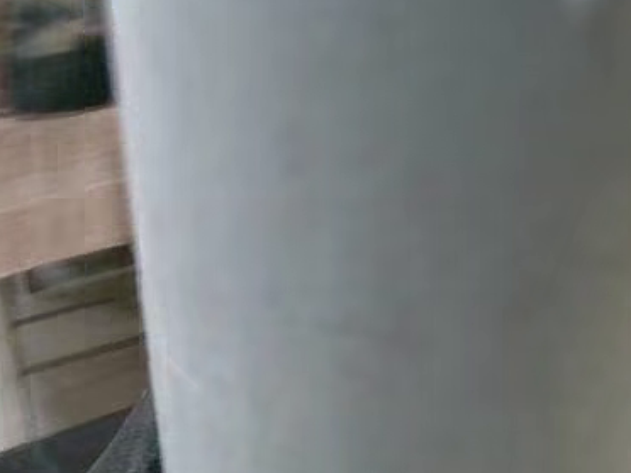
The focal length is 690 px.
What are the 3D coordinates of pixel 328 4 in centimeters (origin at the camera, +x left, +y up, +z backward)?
(-0.1, 1.4, -4.2)

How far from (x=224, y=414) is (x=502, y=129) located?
3.1 cm

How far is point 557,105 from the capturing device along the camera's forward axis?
4.1 cm

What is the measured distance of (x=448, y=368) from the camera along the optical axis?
0.158 ft

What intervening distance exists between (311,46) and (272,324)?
0.020 metres

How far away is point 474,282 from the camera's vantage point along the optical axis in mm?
46

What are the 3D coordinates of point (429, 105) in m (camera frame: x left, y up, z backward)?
(-0.007, 0.008, -0.042)

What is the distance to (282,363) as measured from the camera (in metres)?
0.051

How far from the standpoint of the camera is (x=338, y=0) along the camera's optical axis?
42 millimetres

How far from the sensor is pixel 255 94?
0.046m

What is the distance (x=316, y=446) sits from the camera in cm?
5.3

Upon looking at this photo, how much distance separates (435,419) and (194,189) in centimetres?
2.5

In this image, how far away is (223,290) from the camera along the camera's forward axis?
52 millimetres

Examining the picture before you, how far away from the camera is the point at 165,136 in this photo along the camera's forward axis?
0.168ft

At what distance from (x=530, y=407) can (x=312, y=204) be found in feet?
0.070

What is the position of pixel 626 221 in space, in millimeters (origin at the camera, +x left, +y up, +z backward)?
(-20, 1, -44)
